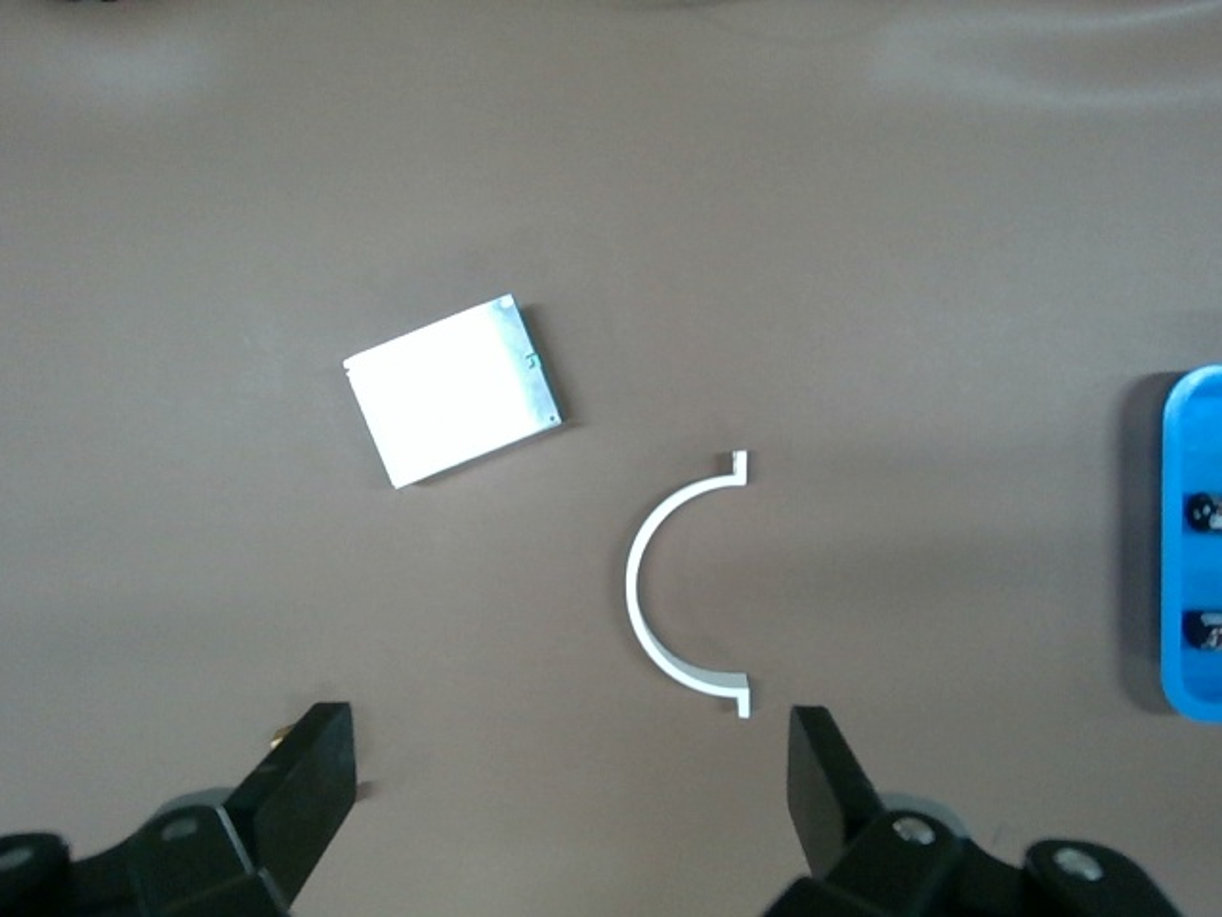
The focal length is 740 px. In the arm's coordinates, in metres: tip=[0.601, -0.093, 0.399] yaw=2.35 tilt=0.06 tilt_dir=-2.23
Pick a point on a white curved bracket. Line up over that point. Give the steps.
White curved bracket: pixel (711, 682)
Going straight down, the gripper lands at: (609, 533)
Offset right in the picture ≈ 0.074 m
Offset up in the picture ≈ -0.111 m
Picture right, in the arm's axes = (cos(yaw), sin(yaw)) = (cos(2.35), sin(2.35)) = (-0.703, 0.711)
Picture up, in the arm's axes = (-sin(yaw), cos(yaw)) = (-0.711, -0.703)
Move = offset right × picture right + offset up × picture up = 0.074 × (-0.703, 0.711) + (-0.111) × (-0.711, -0.703) = (0.027, 0.131) m
New position = tip + move = (0.601, -0.093) + (0.027, 0.131) = (0.628, 0.038) m
Distance to move = √(0.027² + 0.131²) = 0.134 m
Lined up before moving (within 0.02 m)? 0.134 ≥ 0.02, so no
